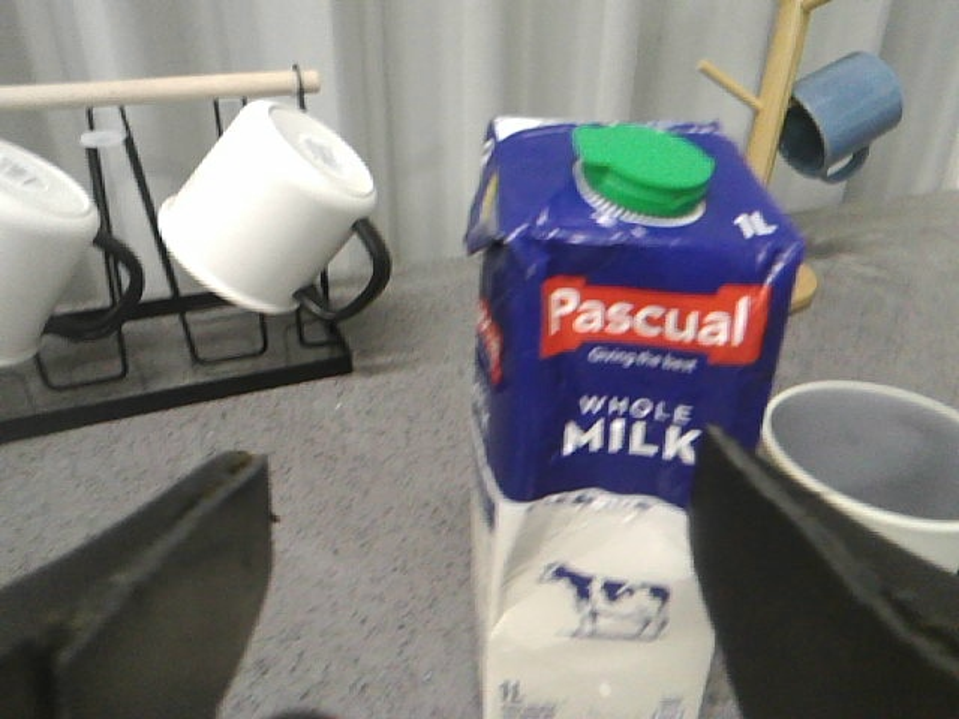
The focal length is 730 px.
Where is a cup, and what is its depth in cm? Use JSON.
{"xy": [277, 195], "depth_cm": 37.4}
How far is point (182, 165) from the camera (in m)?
0.53
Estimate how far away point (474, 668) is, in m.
0.29
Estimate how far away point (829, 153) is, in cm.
52.6
